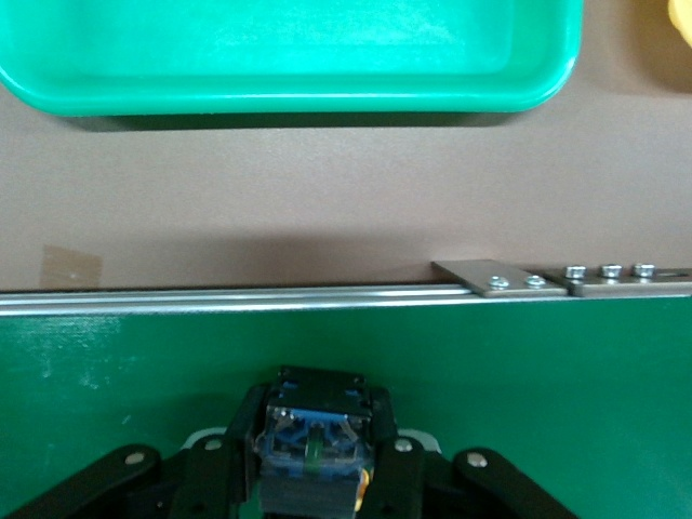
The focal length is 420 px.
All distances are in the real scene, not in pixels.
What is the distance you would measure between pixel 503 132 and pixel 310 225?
109 millimetres

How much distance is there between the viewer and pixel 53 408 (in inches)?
5.95

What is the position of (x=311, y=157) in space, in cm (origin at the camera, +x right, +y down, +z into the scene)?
(-1.8, -5.2, 21.0)

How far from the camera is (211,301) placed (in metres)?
0.16

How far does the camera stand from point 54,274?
0.21 m

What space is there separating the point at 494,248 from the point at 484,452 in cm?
13.5

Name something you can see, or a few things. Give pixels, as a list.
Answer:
- yellow-capped button (682, 15)

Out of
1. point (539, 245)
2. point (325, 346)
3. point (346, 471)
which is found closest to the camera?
point (346, 471)

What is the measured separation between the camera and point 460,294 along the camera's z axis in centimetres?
16.3

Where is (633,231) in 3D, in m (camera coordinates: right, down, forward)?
(0.155, -0.016, 0.226)

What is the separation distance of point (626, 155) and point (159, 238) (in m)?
0.25

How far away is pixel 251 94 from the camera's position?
0.18 meters

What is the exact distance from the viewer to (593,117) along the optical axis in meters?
0.21

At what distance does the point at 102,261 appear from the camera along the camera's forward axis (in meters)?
0.21

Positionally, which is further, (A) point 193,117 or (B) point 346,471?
(A) point 193,117

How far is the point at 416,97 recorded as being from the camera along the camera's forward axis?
18.3cm

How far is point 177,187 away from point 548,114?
19.1 centimetres

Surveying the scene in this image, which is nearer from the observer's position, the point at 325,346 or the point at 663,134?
the point at 325,346
